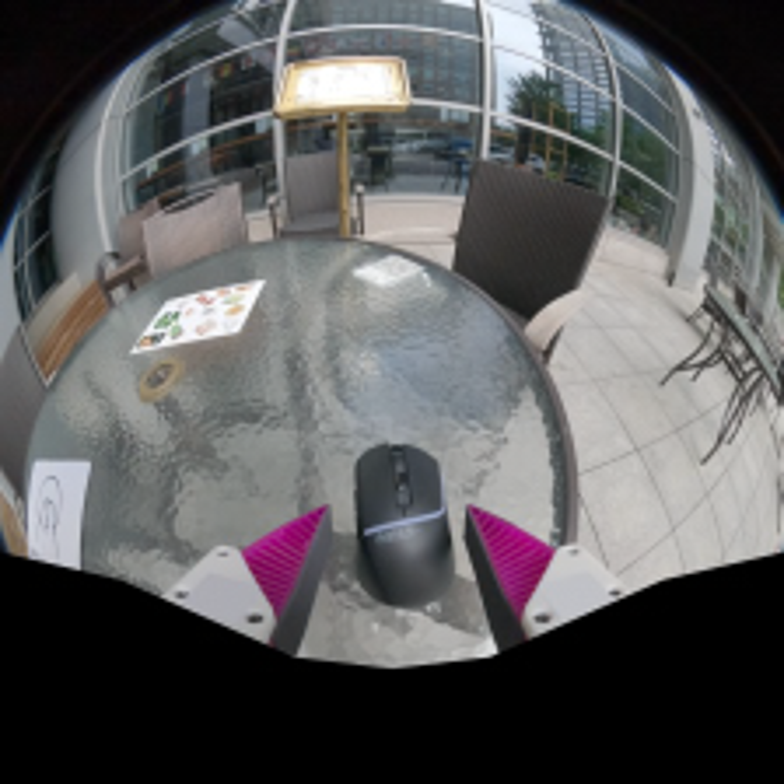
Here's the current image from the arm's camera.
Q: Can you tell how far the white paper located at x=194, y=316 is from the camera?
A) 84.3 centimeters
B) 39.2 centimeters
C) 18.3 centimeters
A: B) 39.2 centimeters
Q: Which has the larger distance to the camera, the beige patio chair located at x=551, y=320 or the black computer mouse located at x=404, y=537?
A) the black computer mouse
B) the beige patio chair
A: B) the beige patio chair
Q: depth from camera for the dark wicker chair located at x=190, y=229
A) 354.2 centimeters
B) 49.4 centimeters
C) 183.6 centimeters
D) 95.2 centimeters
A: D) 95.2 centimeters
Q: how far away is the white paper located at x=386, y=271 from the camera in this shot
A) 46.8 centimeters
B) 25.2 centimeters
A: A) 46.8 centimeters
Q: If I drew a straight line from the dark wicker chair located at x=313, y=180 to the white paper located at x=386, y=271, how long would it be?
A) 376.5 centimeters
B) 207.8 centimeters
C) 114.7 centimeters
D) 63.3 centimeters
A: B) 207.8 centimeters
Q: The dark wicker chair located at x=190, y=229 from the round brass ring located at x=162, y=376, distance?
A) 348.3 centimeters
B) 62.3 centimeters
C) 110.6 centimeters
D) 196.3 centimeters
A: C) 110.6 centimeters
